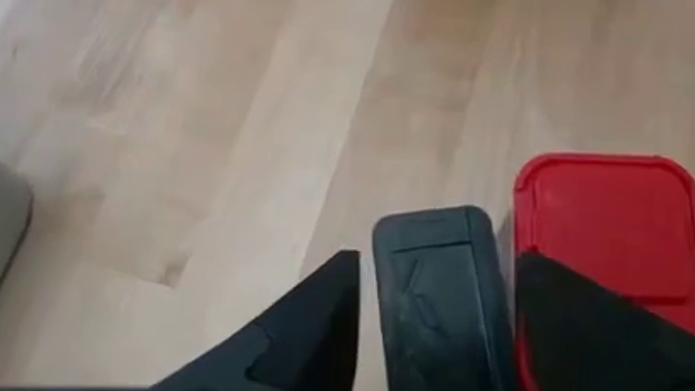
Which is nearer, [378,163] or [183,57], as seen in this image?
[378,163]

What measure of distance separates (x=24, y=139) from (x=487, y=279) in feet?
0.740

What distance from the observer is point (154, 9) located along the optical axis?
0.910ft

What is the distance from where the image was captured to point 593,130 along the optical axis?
0.753 ft

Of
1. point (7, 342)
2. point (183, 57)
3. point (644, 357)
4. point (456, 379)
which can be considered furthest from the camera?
point (183, 57)

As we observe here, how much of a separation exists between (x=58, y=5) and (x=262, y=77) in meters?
0.117

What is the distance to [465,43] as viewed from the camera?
251 millimetres

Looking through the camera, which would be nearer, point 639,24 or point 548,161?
point 548,161

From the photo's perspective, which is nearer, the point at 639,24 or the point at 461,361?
the point at 461,361

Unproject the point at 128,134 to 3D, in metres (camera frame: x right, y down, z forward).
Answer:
(-0.098, -0.028, 0.255)

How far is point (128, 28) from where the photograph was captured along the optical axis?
0.275m

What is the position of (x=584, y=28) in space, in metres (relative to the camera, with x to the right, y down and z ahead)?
(0.110, -0.077, 0.247)

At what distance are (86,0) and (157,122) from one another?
0.084 metres

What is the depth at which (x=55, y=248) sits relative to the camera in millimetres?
240

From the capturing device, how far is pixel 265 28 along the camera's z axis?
266 mm

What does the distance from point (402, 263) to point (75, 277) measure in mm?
159

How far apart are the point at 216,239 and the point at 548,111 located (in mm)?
152

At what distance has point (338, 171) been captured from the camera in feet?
0.777

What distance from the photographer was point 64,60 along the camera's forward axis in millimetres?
273

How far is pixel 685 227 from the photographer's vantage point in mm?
132

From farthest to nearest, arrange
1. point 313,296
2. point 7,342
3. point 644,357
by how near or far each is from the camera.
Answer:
1. point 7,342
2. point 313,296
3. point 644,357

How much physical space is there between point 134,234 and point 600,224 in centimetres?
18.4

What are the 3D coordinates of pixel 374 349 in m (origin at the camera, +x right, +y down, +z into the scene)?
(0.011, 0.058, 0.210)
